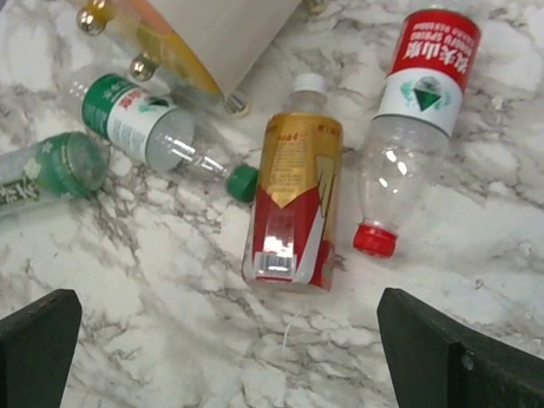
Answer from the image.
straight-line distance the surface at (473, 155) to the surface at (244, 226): 20 centimetres.
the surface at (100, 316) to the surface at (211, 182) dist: 17 centimetres.
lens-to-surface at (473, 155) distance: 43 centimetres.
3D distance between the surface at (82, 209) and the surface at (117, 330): 14 centimetres.
